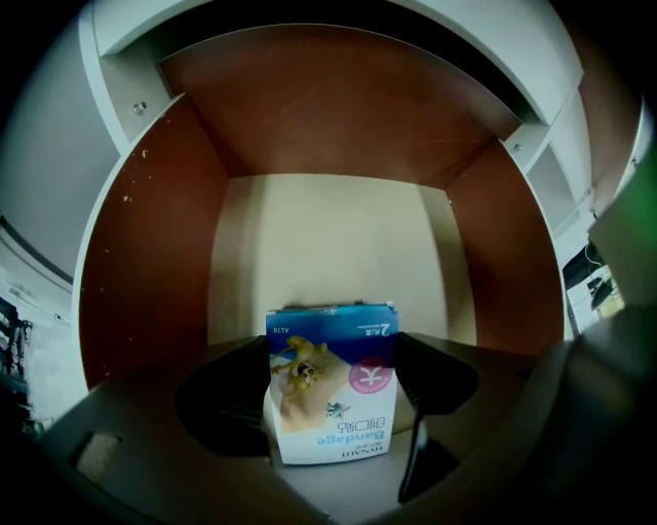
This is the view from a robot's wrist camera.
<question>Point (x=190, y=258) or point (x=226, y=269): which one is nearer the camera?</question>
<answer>Point (x=190, y=258)</answer>
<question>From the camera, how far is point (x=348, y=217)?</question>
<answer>15.8 cm</answer>
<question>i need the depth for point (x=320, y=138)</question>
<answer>11.4 cm</answer>
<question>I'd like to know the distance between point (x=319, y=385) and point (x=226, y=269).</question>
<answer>12.8 cm</answer>
